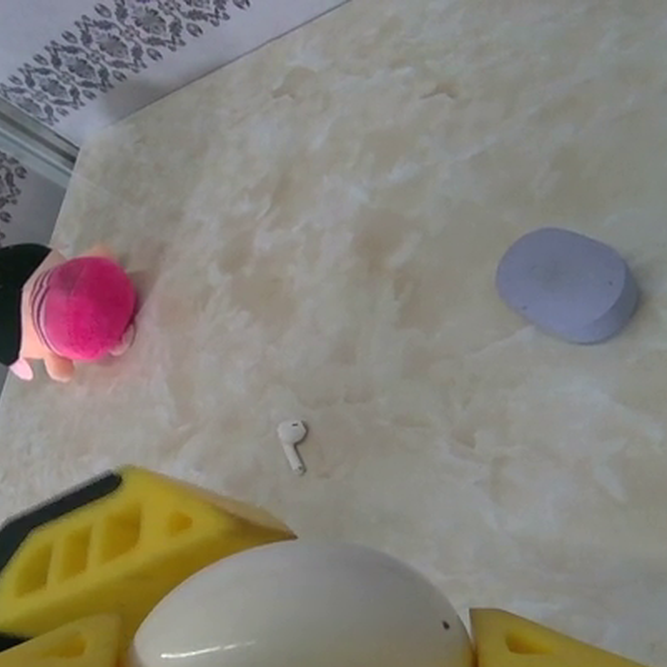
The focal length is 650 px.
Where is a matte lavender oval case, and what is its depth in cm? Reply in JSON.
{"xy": [568, 283], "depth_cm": 27.2}
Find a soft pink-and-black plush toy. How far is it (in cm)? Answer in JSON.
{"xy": [65, 310], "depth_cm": 52.6}
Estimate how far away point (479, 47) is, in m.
0.380
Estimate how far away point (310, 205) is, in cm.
44.6
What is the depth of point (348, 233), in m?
0.411
